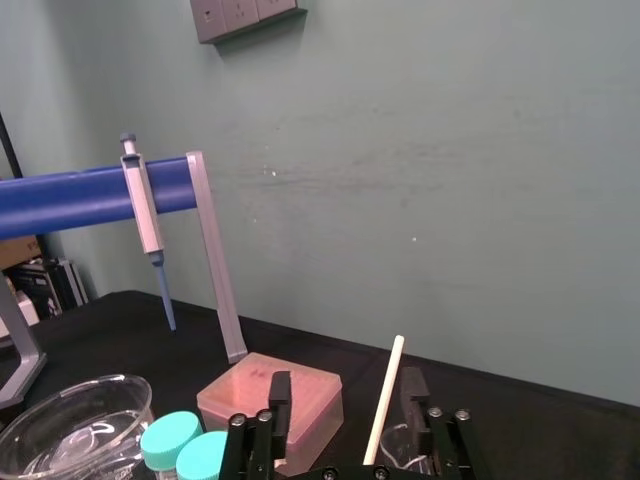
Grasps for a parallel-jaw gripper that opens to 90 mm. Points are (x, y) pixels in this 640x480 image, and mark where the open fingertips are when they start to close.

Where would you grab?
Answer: [[364, 415], [414, 424]]

